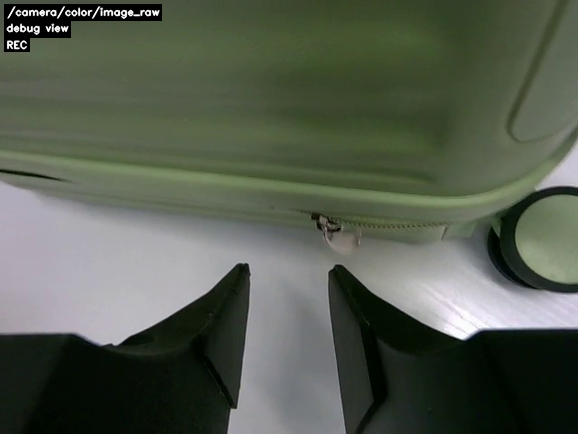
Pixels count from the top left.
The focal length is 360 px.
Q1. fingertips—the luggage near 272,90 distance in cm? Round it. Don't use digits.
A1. eight centimetres

